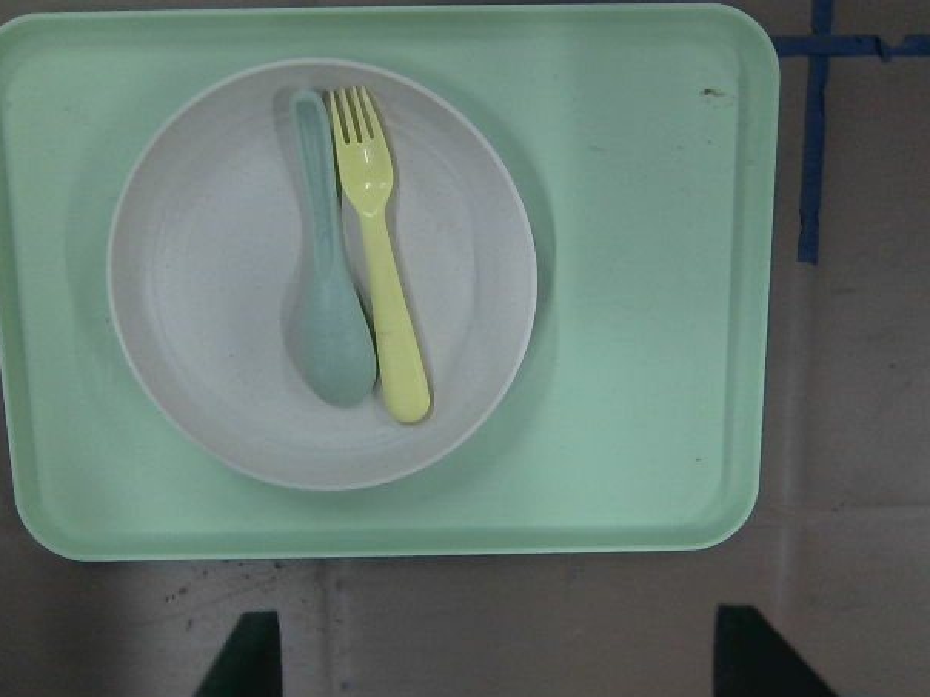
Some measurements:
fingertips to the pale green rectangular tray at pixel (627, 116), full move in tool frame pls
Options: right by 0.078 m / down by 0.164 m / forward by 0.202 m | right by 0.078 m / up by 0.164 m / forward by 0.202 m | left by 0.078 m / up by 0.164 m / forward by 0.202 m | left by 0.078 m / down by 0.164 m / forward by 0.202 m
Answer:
right by 0.078 m / up by 0.164 m / forward by 0.202 m
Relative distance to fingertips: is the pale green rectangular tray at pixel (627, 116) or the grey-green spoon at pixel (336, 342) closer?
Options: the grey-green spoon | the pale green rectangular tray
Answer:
the grey-green spoon
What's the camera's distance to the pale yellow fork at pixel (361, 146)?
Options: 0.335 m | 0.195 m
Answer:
0.335 m
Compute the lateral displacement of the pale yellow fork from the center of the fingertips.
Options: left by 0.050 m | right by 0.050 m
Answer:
left by 0.050 m
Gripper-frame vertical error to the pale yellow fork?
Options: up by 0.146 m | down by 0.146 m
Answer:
up by 0.146 m
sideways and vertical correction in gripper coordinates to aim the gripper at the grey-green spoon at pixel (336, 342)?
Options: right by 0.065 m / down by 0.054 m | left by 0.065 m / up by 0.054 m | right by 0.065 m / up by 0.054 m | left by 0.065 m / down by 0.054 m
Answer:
left by 0.065 m / up by 0.054 m
